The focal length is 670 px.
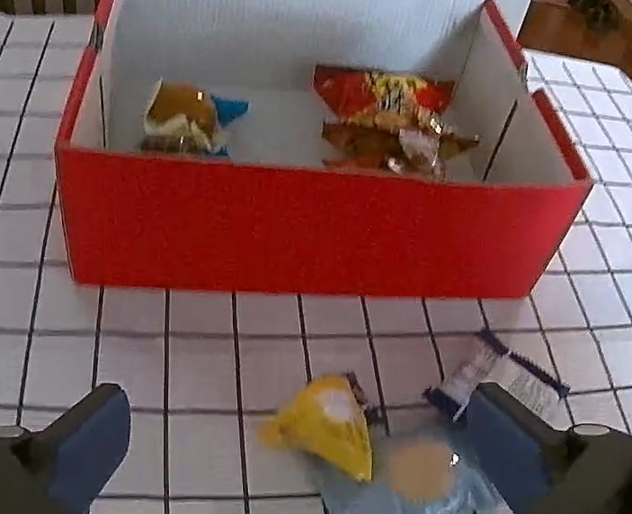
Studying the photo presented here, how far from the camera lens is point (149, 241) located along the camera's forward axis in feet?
1.13

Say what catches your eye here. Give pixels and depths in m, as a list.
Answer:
- blue-and-brown snack packet [184,114]: 0.388 m

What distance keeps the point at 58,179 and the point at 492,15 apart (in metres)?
0.33

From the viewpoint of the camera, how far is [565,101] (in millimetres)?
599

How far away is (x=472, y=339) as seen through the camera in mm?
397

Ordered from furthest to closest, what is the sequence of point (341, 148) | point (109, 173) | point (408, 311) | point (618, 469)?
point (341, 148) > point (408, 311) > point (109, 173) > point (618, 469)

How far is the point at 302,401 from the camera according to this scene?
0.974ft

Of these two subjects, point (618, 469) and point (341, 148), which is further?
point (341, 148)

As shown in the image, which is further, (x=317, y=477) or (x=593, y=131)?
(x=593, y=131)

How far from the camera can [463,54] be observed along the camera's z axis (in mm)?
510

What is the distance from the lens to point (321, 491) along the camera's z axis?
317 millimetres

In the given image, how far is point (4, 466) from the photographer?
83 millimetres

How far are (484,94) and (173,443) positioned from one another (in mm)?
328

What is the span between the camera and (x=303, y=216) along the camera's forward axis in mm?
336

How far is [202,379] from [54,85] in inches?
11.06

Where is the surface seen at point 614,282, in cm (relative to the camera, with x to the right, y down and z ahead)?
(21.4, 1.9, 45.1)

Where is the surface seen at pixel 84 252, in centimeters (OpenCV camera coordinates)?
(-12.4, -0.2, 34.7)

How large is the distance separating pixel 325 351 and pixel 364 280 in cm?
4.7
